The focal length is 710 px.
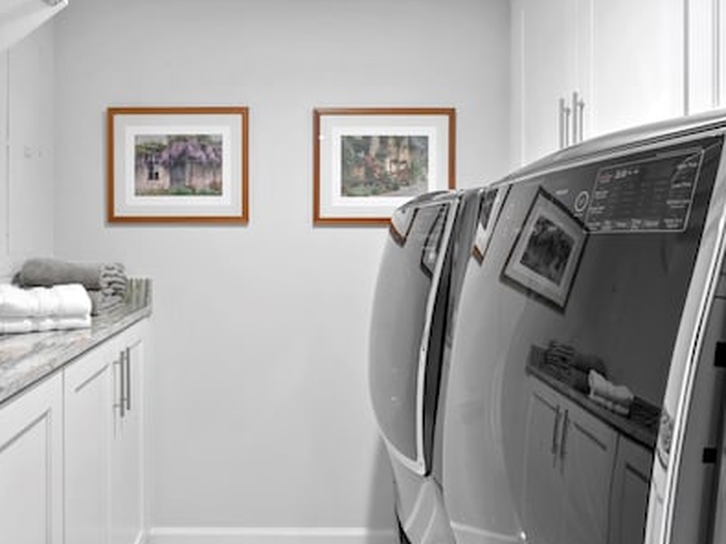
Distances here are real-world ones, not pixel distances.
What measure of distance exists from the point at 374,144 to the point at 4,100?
1418 mm

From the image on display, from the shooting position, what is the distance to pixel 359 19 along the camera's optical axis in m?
2.88

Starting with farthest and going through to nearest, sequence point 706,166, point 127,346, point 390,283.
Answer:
point 127,346, point 390,283, point 706,166

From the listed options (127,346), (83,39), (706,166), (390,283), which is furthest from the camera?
(83,39)

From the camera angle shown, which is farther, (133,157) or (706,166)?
(133,157)

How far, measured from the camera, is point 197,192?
2.84m

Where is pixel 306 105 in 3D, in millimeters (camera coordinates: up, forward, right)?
(681, 2878, -236)

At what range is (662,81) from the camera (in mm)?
1939

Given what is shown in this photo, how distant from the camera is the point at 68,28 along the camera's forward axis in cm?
273

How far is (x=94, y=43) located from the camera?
2750mm

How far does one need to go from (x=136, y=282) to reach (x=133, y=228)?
0.73 ft

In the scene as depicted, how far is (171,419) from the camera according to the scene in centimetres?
286

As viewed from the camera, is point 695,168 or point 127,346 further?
point 127,346

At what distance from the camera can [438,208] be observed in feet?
4.64

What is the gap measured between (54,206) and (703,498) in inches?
108

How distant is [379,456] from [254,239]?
1017mm

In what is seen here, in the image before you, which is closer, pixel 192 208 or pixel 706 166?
pixel 706 166

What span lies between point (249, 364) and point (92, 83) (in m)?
1.32

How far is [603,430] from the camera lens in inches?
23.2

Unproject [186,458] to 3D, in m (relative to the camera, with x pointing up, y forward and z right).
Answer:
(-0.76, 2.88, -0.72)

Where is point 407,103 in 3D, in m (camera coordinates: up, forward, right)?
(0.69, 2.93, 0.18)

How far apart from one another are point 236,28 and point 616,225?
2.53m

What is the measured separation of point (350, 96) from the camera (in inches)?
114
